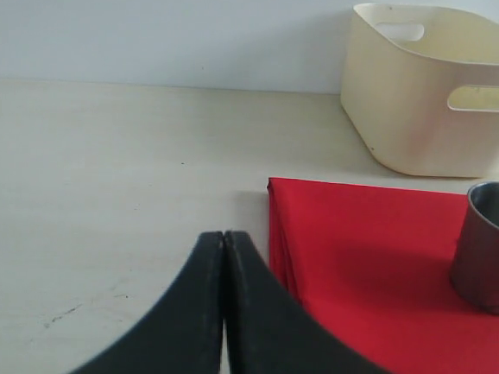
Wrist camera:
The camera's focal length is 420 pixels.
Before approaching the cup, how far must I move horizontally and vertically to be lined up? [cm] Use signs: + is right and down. [+17.9, +11.5]
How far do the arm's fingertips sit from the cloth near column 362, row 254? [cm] 26.3
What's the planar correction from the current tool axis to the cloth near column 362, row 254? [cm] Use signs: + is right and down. [+11.4, +13.2]
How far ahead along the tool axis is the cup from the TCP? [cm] 15.6
